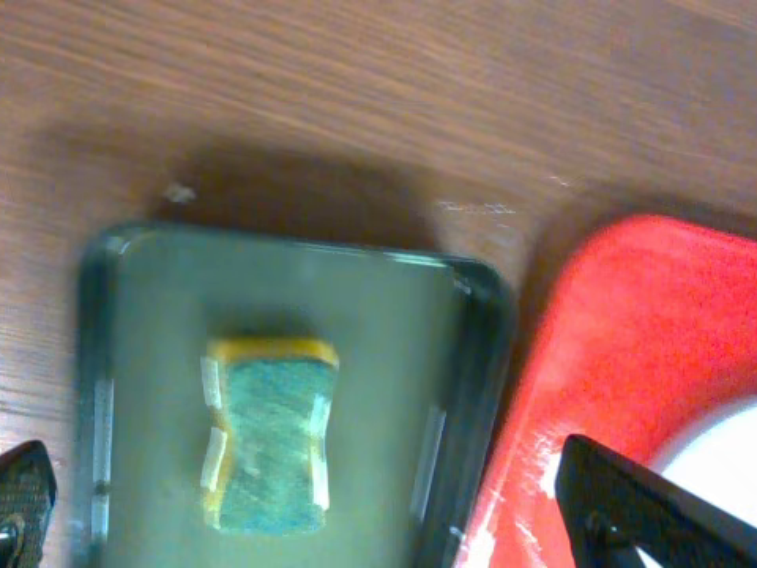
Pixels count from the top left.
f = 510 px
Is the Euclidean distance from the gripper fingertips to the red tray located at (x=674, y=338) greater than 60 centimetres? Write 1 for yes and 0 for no.
0

Someone wants to drag the sponge to the red tray located at (x=674, y=338). Do they drag it right or left in the picture?
Right

